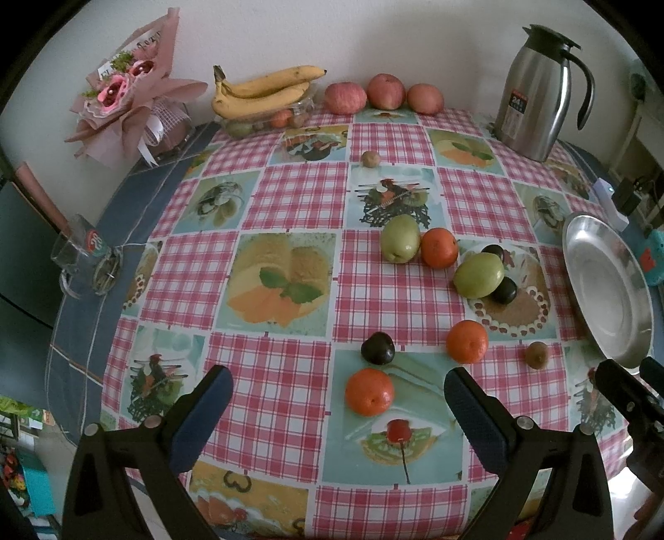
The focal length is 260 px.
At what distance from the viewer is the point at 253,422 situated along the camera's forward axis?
0.192 metres

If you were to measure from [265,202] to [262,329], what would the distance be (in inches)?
6.80

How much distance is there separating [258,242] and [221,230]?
6.2cm

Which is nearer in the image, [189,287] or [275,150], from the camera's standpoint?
[189,287]

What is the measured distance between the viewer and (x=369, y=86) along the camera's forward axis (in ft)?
1.222

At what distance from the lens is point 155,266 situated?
0.936 ft

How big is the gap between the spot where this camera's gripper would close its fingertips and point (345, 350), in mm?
89

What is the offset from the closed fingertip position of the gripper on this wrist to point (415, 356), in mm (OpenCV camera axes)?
(69, 21, 80)

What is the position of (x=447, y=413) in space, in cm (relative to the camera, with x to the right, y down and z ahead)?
(9.3, 10.1, 18.3)

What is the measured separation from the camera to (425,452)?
16.8 cm

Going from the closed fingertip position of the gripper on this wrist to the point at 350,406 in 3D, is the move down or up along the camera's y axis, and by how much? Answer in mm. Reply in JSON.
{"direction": "down", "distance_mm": 52}

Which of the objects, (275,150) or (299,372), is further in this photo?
(275,150)

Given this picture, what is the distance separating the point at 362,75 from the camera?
1.254 feet

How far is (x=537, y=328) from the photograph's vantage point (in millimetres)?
204

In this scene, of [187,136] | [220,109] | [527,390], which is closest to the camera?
[527,390]

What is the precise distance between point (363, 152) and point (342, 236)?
16.4 centimetres

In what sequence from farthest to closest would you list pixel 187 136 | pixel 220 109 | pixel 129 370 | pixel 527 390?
pixel 187 136, pixel 220 109, pixel 129 370, pixel 527 390

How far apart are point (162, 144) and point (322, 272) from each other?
505 mm

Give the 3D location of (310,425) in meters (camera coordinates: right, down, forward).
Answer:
(-0.021, 0.109, 0.189)

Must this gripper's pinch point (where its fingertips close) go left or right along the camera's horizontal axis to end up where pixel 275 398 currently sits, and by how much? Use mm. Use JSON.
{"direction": "left", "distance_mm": 52}

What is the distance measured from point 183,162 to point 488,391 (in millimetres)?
608

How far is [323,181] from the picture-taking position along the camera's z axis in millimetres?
316

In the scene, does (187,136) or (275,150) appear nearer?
(275,150)

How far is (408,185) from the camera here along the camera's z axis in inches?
11.83

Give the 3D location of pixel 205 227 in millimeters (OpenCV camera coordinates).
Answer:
(-176, -88, 302)

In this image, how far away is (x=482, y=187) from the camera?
0.293m

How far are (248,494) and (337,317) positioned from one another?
0.186 meters
